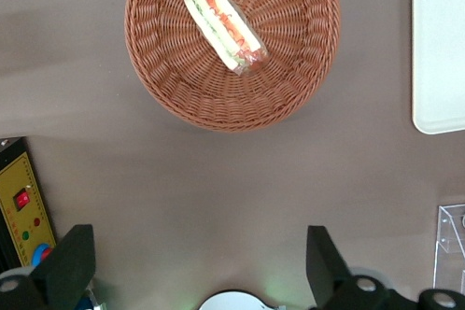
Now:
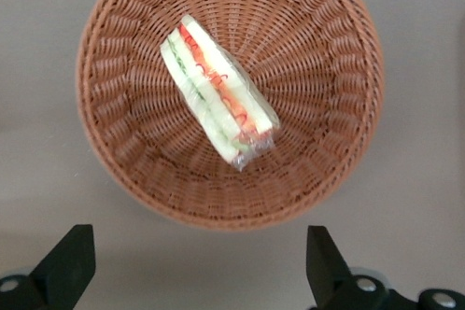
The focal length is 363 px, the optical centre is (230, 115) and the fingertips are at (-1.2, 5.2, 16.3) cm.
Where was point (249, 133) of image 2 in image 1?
[245, 52]
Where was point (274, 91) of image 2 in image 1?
[264, 31]
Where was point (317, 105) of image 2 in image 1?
[295, 43]
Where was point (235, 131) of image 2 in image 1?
[236, 49]
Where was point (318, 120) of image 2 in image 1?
[296, 54]
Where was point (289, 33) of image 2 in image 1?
out of view
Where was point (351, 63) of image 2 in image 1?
[319, 10]
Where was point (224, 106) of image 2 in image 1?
[229, 35]
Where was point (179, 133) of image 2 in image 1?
[195, 62]
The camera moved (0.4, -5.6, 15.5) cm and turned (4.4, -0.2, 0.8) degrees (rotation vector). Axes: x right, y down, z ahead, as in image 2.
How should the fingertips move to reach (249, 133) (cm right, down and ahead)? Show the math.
Same point in image 1: (245, 52)
Lens distortion: small
Without the rotation = (245, 52) rotated by (-4.4, 0.2, -0.8) degrees = (245, 80)
Disparity in y = 80 - 133 = -53 px
Pixels from centre = 80 - 115 = -35 px
Depth = (focal length · move down - pixels from centre · move ahead) / disparity = (363 · (-5.6) - (-35) · 15.5) / (-53) = (-2032.8 - (-542.5)) / (-53) = -1490.3 / (-53) = 28.1 cm
Right of the camera = (x - centre x) · depth / focal length = (249 - 230) · 28.1 / 363 = 1.5 cm
Down from the camera = (y - centre y) · depth / focal length = (133 - 115) · 28.1 / 363 = 1.4 cm
From the fingertips = (right, down, depth) - fingertips = (1.5, 1.4, 28.1) - (-1.2, 5.2, 16.3) = (2.7, -3.8, 11.8) cm
Is that point where the fingertips would close? no
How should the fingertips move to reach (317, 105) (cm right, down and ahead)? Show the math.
Same point in image 1: (295, 43)
Lens distortion: small
Without the rotation = (295, 43) rotated by (-4.4, 0.2, -0.8) degrees = (295, 71)
Disparity in y = 71 - 105 = -34 px
Pixels from centre = 71 - 115 = -44 px
Depth = (focal length · move down - pixels from centre · move ahead) / disparity = (363 · (-5.6) - (-44) · 15.5) / (-34) = (-2032.8 - (-682)) / (-34) = -1350.8 / (-34) = 39.7 cm
Right of the camera = (x - centre x) · depth / focal length = (317 - 230) · 39.7 / 363 = 9.5 cm
Down from the camera = (y - centre y) · depth / focal length = (105 - 115) · 39.7 / 363 = -1.1 cm
From the fingertips = (right, down, depth) - fingertips = (9.5, -1.1, 39.7) - (-1.2, 5.2, 16.3) = (10.7, -6.3, 23.4) cm
Is that point where the fingertips would close? no
